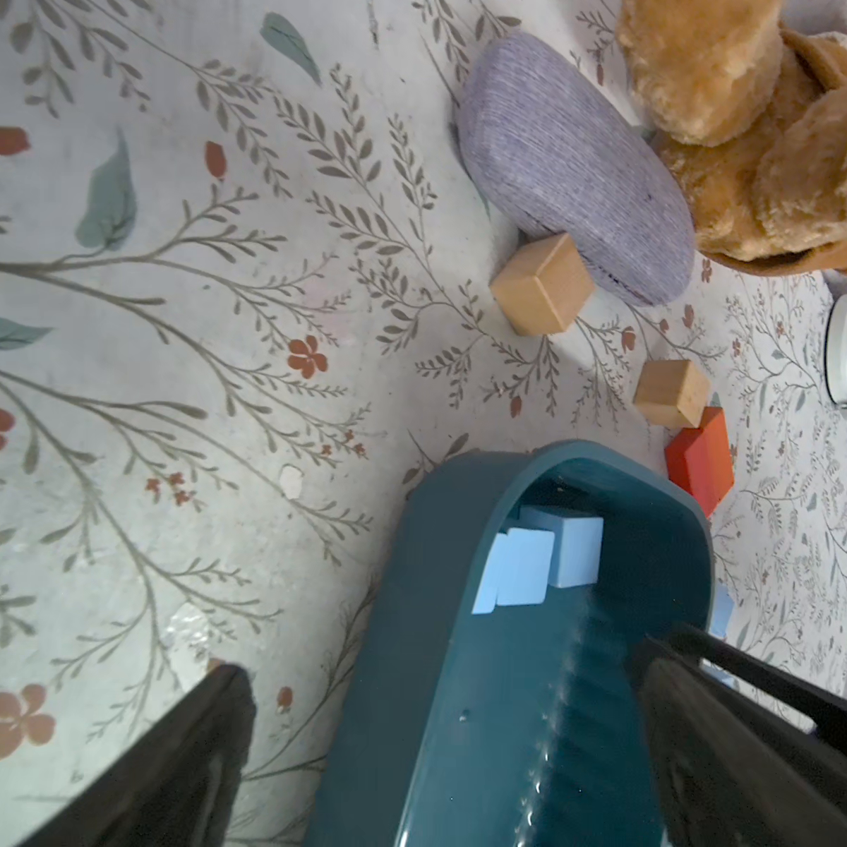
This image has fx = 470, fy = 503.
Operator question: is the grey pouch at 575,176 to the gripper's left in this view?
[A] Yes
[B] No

B

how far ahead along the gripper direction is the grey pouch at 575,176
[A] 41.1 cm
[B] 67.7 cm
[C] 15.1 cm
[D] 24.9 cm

C

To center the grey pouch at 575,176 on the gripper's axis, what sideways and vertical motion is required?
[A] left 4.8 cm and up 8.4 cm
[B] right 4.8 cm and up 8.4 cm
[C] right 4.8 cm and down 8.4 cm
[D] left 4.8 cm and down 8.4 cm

B

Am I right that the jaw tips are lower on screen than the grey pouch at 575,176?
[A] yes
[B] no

A

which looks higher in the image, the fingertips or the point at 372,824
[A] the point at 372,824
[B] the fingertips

B

